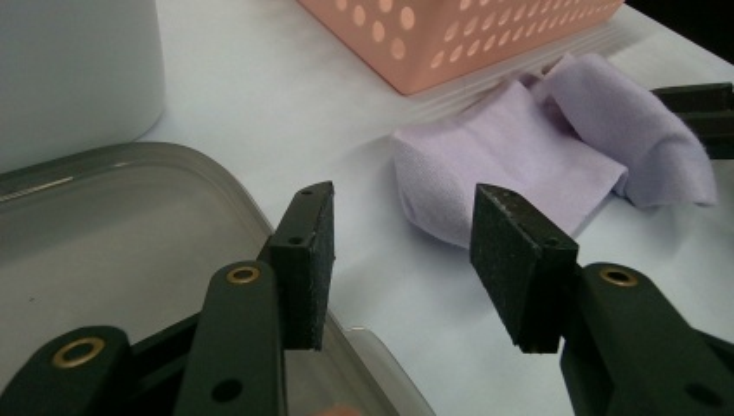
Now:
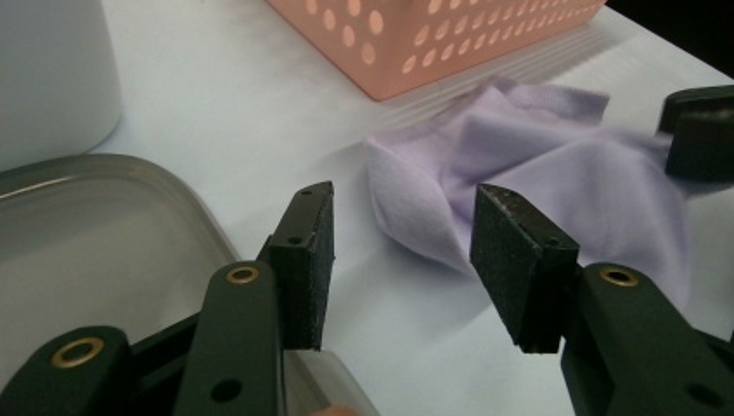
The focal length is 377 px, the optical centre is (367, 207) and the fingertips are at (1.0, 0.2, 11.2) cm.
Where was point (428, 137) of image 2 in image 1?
[453, 131]
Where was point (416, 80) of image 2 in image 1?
[443, 75]
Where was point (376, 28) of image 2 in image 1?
[407, 24]
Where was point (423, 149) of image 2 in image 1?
[446, 143]
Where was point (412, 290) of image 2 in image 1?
[436, 275]
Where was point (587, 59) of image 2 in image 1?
[607, 56]
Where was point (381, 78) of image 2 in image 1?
[409, 73]
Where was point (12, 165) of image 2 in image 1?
[63, 153]
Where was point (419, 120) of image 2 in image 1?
[446, 114]
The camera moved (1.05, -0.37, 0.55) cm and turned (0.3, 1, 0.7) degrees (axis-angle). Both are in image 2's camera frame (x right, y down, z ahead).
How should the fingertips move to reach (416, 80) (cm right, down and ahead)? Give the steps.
In image 1: (443, 75)
Lens distortion: small
Corrected for the turn = (443, 75) rotated by (-0.3, -1, -0.7) degrees = (434, 77)
Parallax in x = 434 - 416 = 18 px
Pixels from centre = 434 - 367 = 67 px
Depth = (focal length × move right - pixels from centre × move ahead) / parallax = (377 × 1.05 - 67 × 0.55) / 18 = (395.85 - 36.85) / 18 = 359 / 18 = 19.9 cm
Right of the camera = (x - centre x) × depth / focal length = (416 - 367) × 19.9 / 377 = 2.6 cm
Down from the camera = (y - centre y) × depth / focal length = (80 - 207) × 19.9 / 377 = -6.7 cm
Offset = (right, down, depth) - fingertips = (2.6, -6.7, 19.9) - (1.0, 0.2, 11.2) = (1.6, -6.9, 8.7) cm
If I closed now, would that point be between the fingertips? no
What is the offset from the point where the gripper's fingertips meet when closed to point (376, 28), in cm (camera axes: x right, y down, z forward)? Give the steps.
In image 1: (407, 24)
Lens distortion: small
Corrected for the turn = (407, 24) rotated by (-0.3, -1, -0.7) degrees = (398, 26)
Parallax in x = 398 - 376 = 22 px
Pixels from centre = 398 - 367 = 31 px
Depth = (focal length × move right - pixels from centre × move ahead) / parallax = (377 × 1.05 - 31 × 0.55) / 22 = (395.85 - 17.05) / 22 = 378.8 / 22 = 17.2 cm
Right of the camera = (x - centre x) × depth / focal length = (376 - 367) × 17.2 / 377 = 0.4 cm
Down from the camera = (y - centre y) × depth / focal length = (28 - 207) × 17.2 / 377 = -8.2 cm
Offset = (right, down, depth) - fingertips = (0.4, -8.2, 17.2) - (1.0, 0.2, 11.2) = (-0.6, -8.4, 6.0) cm
If I closed now, would that point be between the fingertips? no
